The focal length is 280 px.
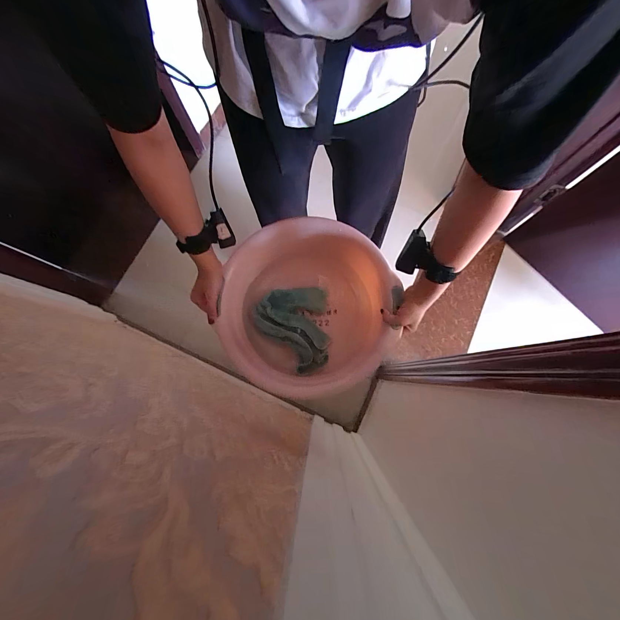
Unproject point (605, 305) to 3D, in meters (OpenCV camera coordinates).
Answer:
(1.067, -0.018, 1.010)

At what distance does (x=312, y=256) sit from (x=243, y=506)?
529mm

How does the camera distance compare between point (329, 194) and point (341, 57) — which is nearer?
point (341, 57)

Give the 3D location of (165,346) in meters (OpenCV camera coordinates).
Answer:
(-0.537, 0.137, 1.036)

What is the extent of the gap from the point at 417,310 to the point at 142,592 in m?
0.48

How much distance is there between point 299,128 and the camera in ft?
1.58

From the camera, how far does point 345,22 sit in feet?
0.78

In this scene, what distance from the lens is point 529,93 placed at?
0.22 meters

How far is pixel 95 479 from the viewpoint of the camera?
24.0 cm

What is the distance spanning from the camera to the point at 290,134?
0.49 meters

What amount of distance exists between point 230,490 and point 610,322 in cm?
139.7

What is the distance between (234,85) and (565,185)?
1060 millimetres

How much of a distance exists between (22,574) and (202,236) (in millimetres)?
462

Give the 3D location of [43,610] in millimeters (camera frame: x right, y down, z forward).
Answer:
(-133, 149, 139)

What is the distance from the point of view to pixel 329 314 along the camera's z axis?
2.242 feet

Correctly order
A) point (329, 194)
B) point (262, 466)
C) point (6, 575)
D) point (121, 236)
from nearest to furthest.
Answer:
point (6, 575) < point (262, 466) < point (329, 194) < point (121, 236)

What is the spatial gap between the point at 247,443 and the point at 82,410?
0.25m

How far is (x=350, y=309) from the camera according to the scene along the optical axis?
26.81 inches

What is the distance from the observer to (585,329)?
1.11m

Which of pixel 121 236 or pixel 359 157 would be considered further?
pixel 121 236

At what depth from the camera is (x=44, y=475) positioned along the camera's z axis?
0.21 meters

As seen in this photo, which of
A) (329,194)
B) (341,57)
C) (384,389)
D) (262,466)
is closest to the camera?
(341,57)

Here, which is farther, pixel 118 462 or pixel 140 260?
pixel 140 260
